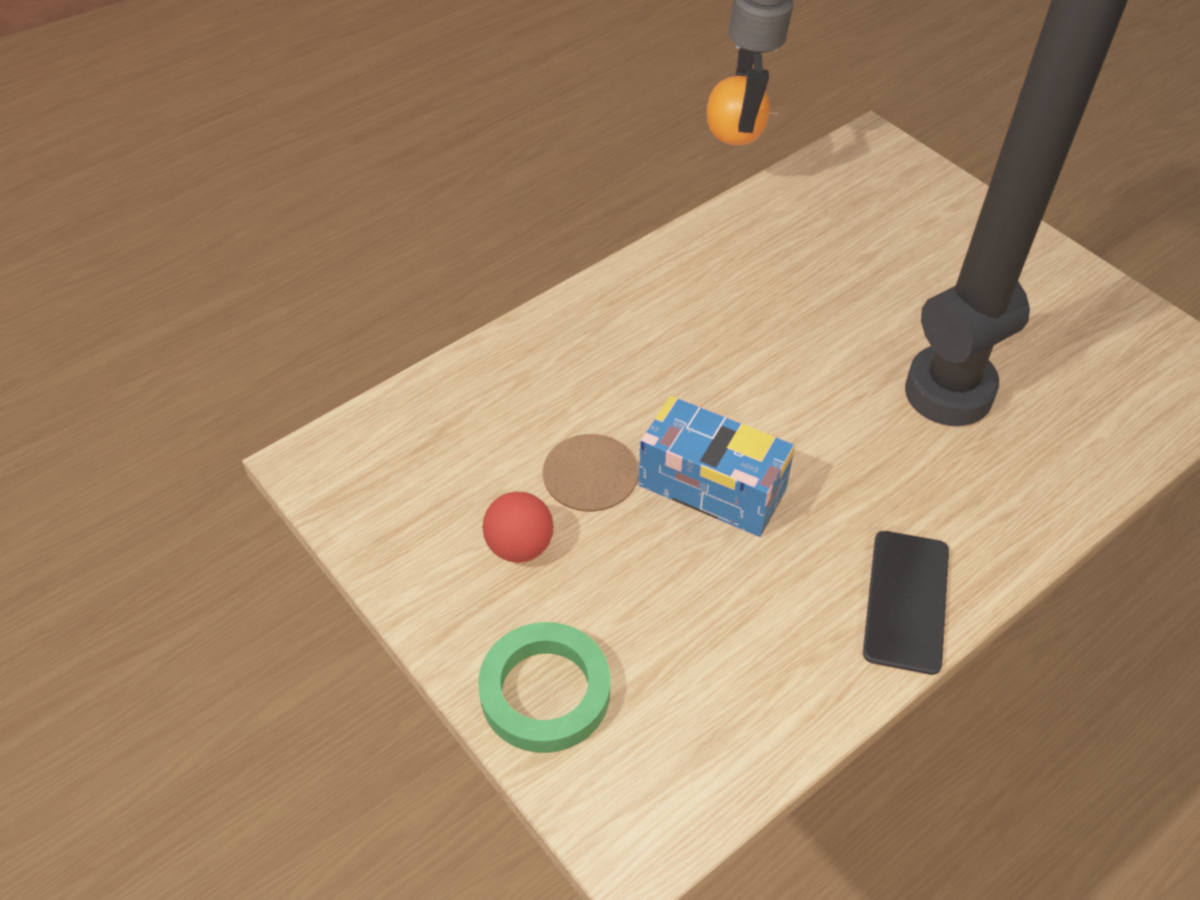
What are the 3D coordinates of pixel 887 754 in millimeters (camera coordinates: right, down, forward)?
(468, 495, 1989)

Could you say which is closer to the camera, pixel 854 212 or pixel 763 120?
pixel 763 120

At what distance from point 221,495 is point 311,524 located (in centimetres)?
121.5

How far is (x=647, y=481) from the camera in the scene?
1.199 metres

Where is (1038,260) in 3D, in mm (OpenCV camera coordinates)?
(507, -219, 1414)

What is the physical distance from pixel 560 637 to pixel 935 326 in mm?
474

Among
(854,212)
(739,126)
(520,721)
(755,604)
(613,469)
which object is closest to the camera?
(520,721)

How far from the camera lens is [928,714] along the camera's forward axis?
2.033 metres

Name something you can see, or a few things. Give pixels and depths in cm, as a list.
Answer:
- coaster (590, 472): 121.9 cm
- ball (518, 527): 110.9 cm

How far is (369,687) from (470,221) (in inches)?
46.62

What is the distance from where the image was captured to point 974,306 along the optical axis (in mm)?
1151

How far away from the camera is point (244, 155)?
2.952m

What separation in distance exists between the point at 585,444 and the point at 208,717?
1111 millimetres

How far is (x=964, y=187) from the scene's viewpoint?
149.5 cm

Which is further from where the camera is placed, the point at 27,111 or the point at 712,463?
the point at 27,111

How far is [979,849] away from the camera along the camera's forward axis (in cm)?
189.1

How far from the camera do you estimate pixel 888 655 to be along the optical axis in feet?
3.562

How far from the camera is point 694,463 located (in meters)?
1.140
